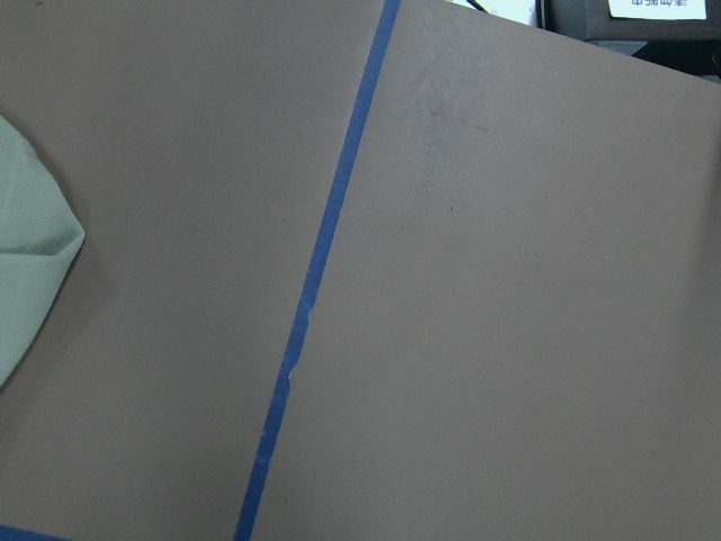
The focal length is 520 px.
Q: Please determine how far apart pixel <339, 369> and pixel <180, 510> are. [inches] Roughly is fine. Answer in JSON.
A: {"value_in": 5}
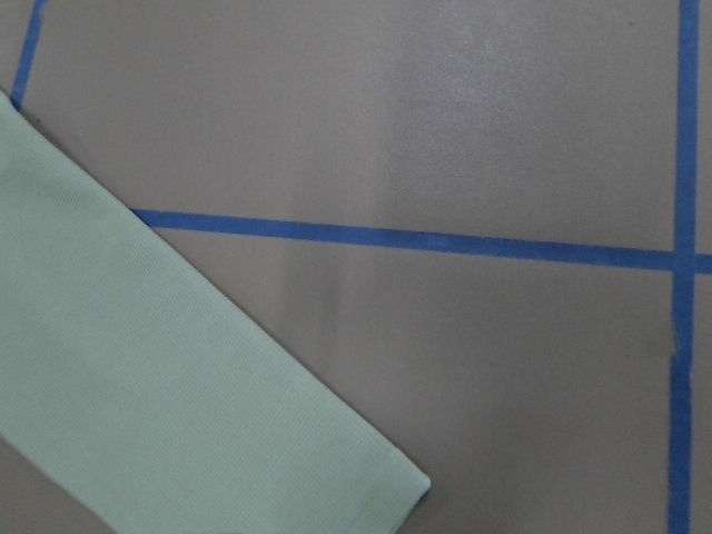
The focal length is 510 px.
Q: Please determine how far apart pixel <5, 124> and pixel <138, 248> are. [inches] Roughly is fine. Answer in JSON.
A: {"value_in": 5}
